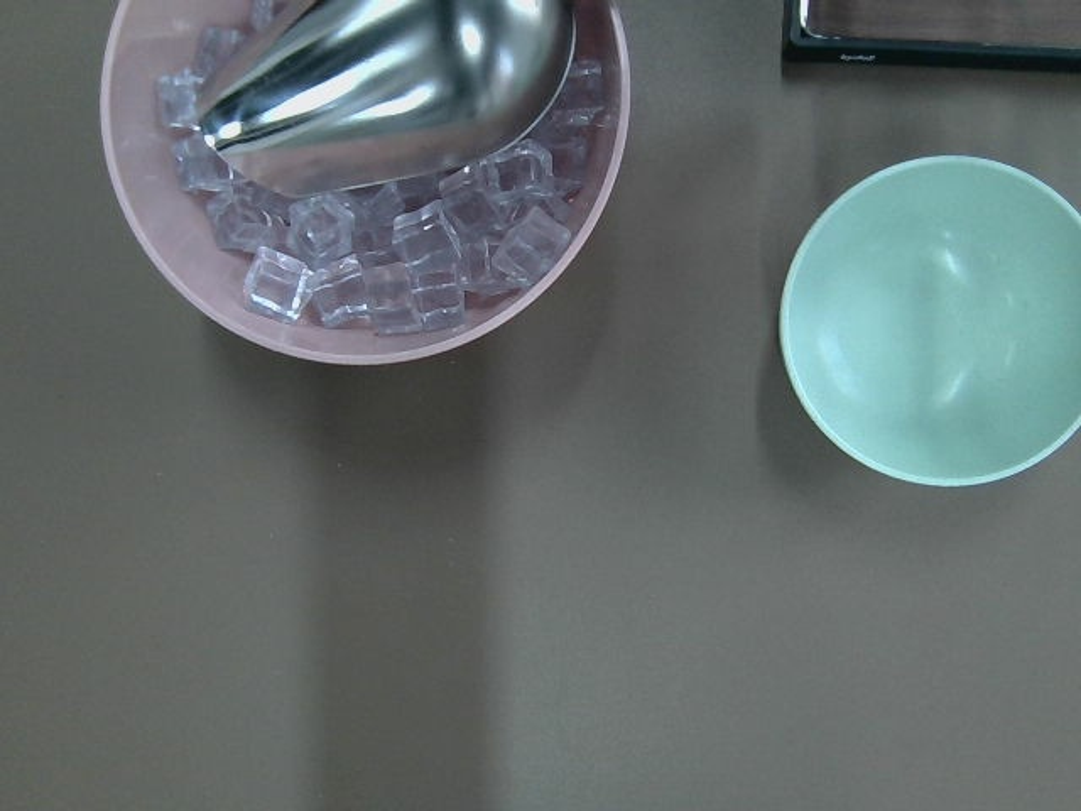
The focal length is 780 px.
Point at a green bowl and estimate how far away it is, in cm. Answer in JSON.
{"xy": [936, 320], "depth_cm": 37.1}
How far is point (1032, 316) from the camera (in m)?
0.349
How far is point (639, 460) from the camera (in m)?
0.383
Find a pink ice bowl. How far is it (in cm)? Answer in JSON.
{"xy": [363, 320], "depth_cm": 34.1}
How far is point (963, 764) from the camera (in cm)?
37.6
